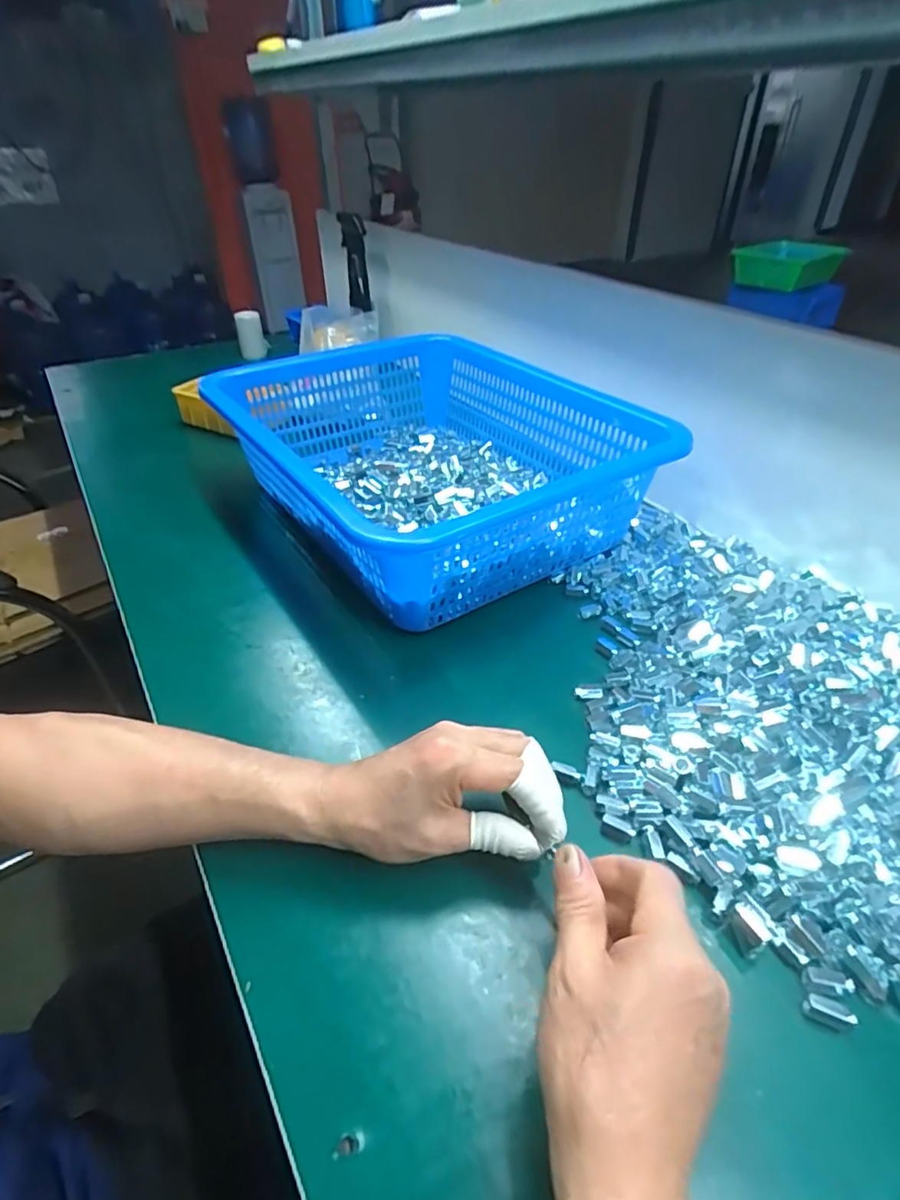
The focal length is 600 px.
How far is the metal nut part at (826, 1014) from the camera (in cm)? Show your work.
Opposite edges: (802, 1003), (858, 1023)
Physical size ≈ 3.0 cm
Size in pixels = √((858 - 802)² + (1023 - 1003)²) = 59 px
Depth = focal length · physical size / size in pixels = 600 · 3.0 / 59 = 30.5 cm
